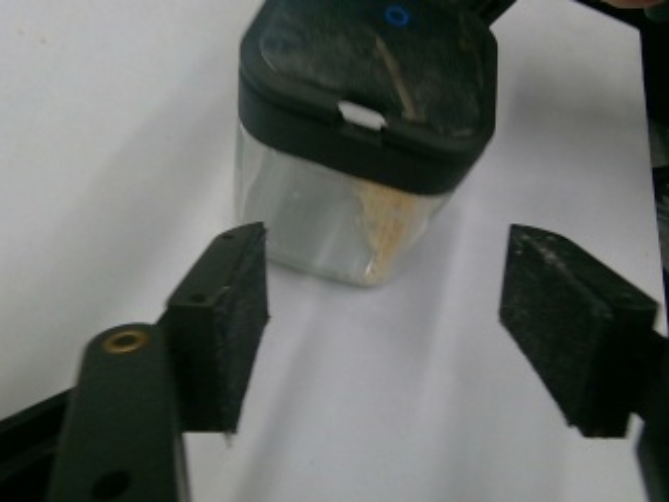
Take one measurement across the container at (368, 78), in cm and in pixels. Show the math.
Real size ≈ 7.1 cm
Edges: (237, 138), (483, 147)
Size in pixels = √((483 − 237)² + (147 − 138)²) = 246 px
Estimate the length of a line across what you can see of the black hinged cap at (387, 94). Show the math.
Real size ≈ 7.4 cm
Edges: (239, 87), (494, 100)
Size in pixels = √((494 − 239)² + (100 − 87)²) = 255 px
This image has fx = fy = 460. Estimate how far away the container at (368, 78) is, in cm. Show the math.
Depth = focal length × real size / size in pixels = 460 × 7.1 / 246 = 13.3 cm
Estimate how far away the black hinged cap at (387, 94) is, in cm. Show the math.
Depth = focal length × real size / size in pixels = 460 × 7.4 / 255 = 13.3 cm
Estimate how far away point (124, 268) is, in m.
0.172
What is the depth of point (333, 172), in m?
0.130
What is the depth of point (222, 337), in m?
0.074
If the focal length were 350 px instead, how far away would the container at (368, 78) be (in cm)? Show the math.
Depth = focal length × real size / size in pixels = 350 × 7.1 / 246 = 10.1 cm
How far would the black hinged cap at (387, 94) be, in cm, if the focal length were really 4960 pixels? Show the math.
Depth = focal length × real size / size in pixels = 4960 × 7.4 / 255 = 143.9 cm
